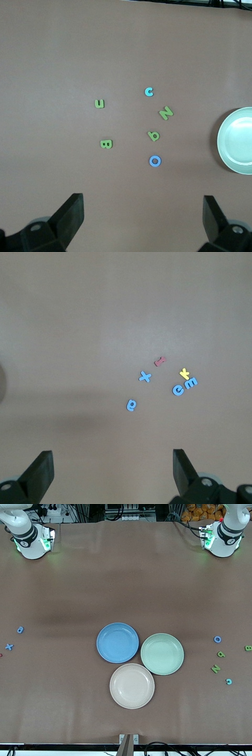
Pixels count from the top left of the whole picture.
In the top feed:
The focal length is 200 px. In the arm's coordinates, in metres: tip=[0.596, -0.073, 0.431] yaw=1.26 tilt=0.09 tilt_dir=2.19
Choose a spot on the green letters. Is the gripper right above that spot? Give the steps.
Green letters: at (165, 112)
Going straight down, the gripper lands at: (145, 147)
Error right in the picture ≈ 0.061 m
Error up in the picture ≈ 0.101 m
Picture right, in the arm's axes = (cos(yaw), sin(yaw)) = (cos(1.26), sin(1.26)) = (0.306, 0.952)
Picture up, in the arm's axes = (-sin(yaw), cos(yaw)) = (-0.952, 0.306)
Move = error right × picture right + error up × picture up = 0.061 × (0.306, 0.952) + 0.101 × (-0.952, 0.306) = (-0.077, 0.089) m
New position = tip + move = (0.596, -0.073) + (-0.077, 0.089) = (0.519, 0.016) m
Length of the move = √((-0.077)² + 0.089²) = 0.118 m
Lined up (within 0.02 m)? 0.118 ≥ 0.02, so no
